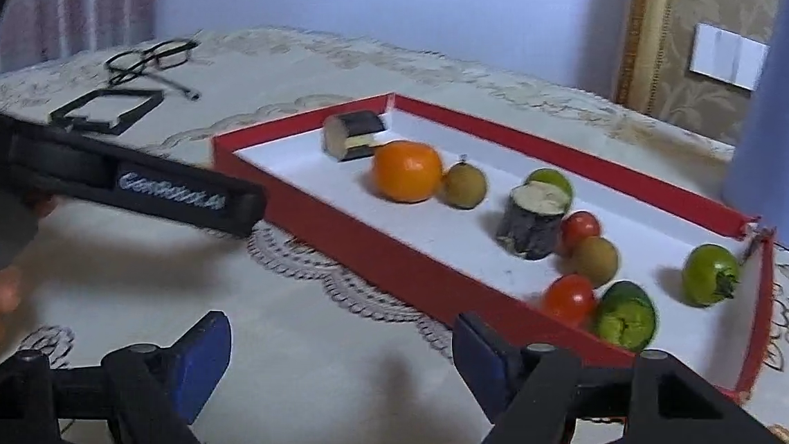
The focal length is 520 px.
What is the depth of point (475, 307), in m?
0.202
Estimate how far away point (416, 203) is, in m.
0.323
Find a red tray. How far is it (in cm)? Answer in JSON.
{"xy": [392, 253], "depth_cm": 22.7}
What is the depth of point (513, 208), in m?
0.273
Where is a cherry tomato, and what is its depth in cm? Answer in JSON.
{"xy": [569, 300], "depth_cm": 20.8}
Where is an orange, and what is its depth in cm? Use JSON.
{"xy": [407, 172], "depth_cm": 31.0}
